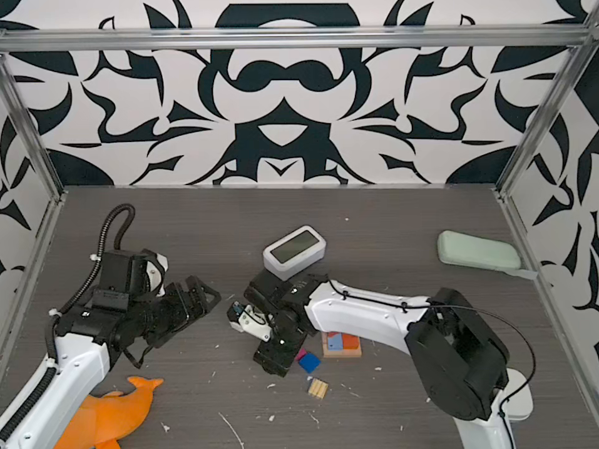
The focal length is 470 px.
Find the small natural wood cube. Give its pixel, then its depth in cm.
(317, 388), 88.3 cm
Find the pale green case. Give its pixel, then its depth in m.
(455, 248), 1.083 m
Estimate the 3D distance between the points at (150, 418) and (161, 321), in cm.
25.0
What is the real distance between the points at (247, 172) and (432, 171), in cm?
48.6
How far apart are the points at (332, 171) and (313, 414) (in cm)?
62.6
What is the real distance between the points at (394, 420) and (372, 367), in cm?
10.5
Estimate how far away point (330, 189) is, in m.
1.27
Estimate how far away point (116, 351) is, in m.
0.60
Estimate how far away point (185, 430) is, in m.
0.85
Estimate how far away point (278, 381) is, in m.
0.91
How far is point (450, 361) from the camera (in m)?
0.53
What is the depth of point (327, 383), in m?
0.89
